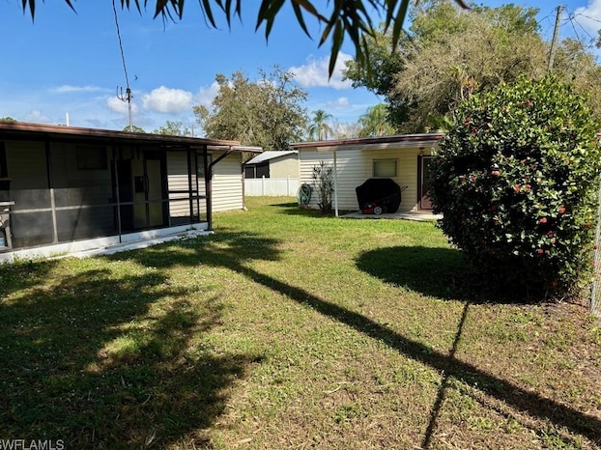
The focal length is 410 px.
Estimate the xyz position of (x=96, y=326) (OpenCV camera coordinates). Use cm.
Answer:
(-216, 108, 434)

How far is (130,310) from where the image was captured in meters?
4.86

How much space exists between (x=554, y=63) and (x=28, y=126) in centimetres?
2209

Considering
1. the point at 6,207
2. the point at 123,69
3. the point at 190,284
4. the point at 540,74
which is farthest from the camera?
the point at 540,74

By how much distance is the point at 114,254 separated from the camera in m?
7.96

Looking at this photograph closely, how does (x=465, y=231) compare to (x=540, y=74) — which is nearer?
(x=465, y=231)

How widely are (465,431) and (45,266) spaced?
6870 mm

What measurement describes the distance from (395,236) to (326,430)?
24.5 ft

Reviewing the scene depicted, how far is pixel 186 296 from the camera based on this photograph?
213 inches

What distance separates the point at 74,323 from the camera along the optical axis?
4.40 metres

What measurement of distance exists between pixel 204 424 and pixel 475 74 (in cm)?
2092

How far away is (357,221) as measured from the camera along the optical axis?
41.1ft

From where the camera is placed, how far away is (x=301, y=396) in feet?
10.2

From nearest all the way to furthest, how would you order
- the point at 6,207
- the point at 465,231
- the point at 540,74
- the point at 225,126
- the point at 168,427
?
the point at 168,427 → the point at 465,231 → the point at 6,207 → the point at 540,74 → the point at 225,126

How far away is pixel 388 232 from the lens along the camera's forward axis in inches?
409

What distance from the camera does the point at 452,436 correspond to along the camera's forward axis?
8.71 feet

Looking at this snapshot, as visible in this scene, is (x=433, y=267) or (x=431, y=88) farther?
(x=431, y=88)

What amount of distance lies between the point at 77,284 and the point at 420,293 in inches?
190

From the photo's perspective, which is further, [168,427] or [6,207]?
[6,207]

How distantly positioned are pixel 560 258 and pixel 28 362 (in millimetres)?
5364

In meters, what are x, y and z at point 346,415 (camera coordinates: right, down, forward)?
(0.32, 1.34, 2.88)

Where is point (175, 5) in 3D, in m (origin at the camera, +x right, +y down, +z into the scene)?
(-0.44, -0.77, 1.44)

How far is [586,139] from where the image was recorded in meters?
4.53
